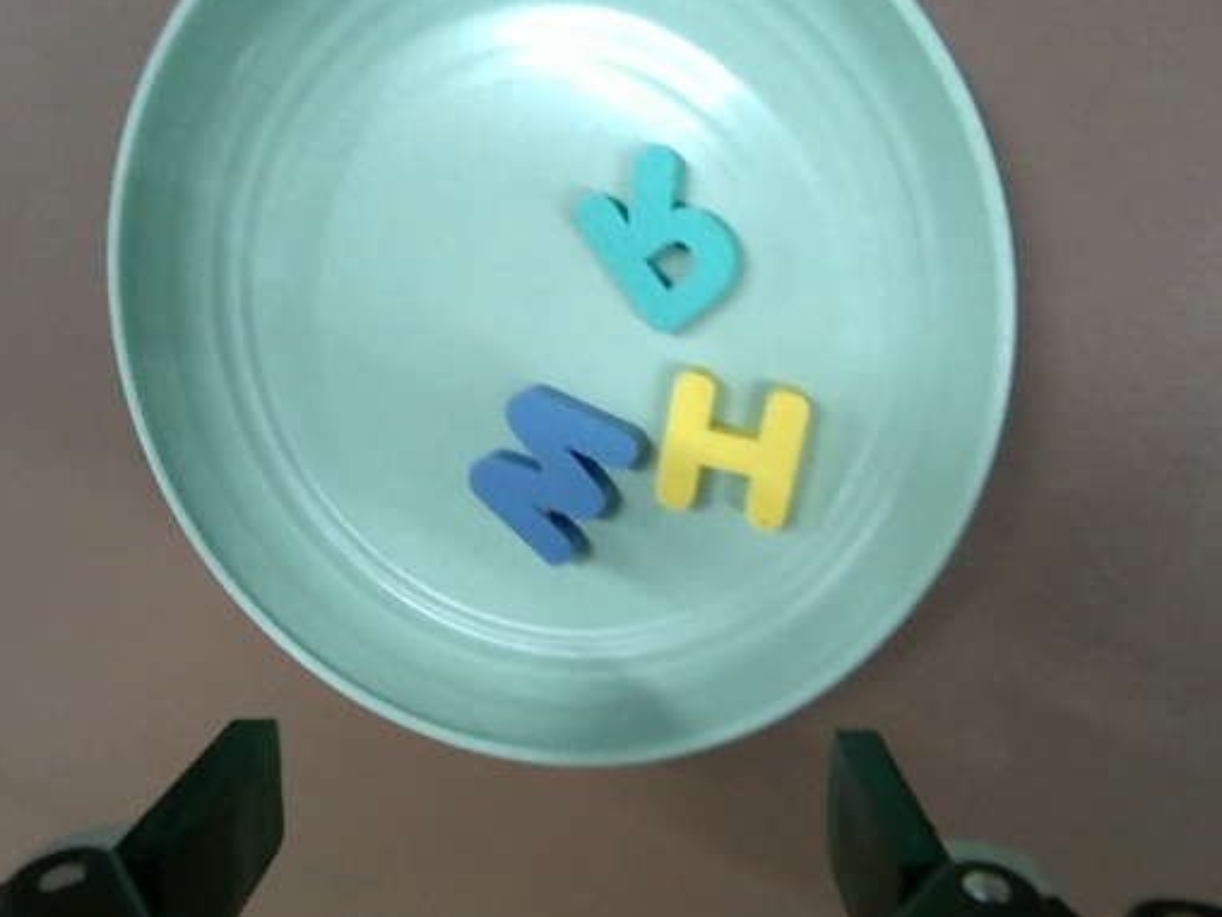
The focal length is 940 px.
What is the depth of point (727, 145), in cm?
19.7
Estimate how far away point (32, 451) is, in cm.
27.0
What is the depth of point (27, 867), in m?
0.105
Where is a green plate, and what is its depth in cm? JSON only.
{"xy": [441, 44], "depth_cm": 20.8}
